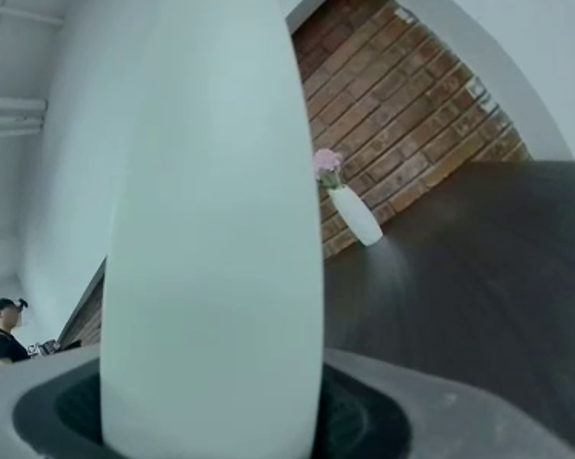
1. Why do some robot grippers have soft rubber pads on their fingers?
Soft rubber pads add grip and help keep objects from slipping or being damaged.
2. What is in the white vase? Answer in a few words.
A pink flower
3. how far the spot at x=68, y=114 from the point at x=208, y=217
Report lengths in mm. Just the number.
1765
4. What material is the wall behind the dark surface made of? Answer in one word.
Brick
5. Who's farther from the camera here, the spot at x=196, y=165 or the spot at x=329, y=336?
spot at x=329, y=336
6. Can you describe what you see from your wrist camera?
A large, smooth, pale object fills much of the view, right by the dark and grey gripper. Beyond it, a white vase stands on a dark surface in front of a brown wall with a white border. At the far left, a person wearing dark clothes and something dark on their head is partly in view.
